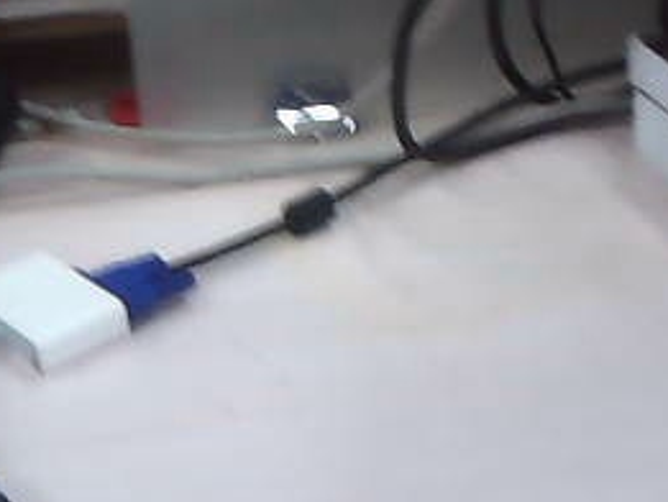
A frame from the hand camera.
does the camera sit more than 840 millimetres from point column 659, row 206 Nope
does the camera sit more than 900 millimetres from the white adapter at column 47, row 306 Nope
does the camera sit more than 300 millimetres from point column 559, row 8 Yep
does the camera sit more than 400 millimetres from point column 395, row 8 Yep
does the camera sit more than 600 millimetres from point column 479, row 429 Nope
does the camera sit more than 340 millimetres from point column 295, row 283 Yep
